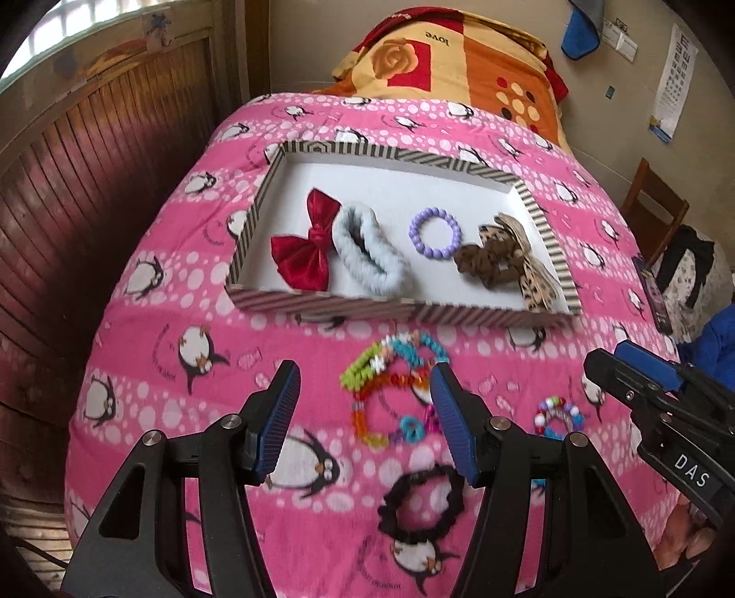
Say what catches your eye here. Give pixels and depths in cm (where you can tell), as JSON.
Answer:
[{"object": "purple bead bracelet", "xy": [434, 231]}, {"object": "bed", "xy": [152, 331], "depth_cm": 20.1}, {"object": "striped cardboard tray", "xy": [321, 307], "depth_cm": 21.4}, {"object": "fuzzy pale-blue scrunchie", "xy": [370, 250], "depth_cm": 21.5}, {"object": "glossy red satin bow", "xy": [305, 243], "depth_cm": 24.0}]

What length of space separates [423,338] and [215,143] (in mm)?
407

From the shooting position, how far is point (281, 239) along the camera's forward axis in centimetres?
23.5

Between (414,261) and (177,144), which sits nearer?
(414,261)

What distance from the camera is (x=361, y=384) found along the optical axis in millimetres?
197

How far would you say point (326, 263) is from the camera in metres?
0.239

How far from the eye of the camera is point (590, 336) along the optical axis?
0.253m

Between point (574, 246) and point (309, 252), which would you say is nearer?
point (309, 252)

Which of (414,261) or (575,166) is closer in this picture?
(414,261)

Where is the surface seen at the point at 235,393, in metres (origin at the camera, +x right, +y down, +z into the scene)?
(-0.095, 0.069, 0.189)

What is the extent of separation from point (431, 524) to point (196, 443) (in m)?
0.175

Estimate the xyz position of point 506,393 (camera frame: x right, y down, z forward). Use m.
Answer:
(0.122, 0.079, 0.211)

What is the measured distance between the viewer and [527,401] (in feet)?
0.684

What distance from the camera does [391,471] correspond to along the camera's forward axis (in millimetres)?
174

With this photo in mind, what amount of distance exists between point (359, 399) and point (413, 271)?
5.12 inches

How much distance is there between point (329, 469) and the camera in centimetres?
17.1

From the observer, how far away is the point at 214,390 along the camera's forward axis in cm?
18.7
